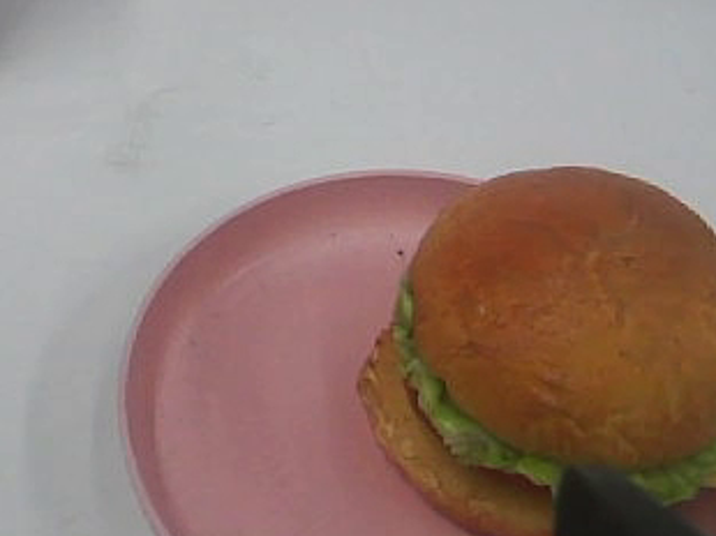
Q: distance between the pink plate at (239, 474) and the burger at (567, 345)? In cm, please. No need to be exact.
Around 13 cm, point to point.
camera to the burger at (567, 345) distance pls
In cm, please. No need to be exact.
It's about 32 cm away.
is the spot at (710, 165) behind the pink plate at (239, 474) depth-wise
Yes
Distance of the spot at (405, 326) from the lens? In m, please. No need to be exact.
The spot at (405, 326) sits about 0.36 m away.
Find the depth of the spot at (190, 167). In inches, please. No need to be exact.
The depth is 20 in.
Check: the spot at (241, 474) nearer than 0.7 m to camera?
Yes
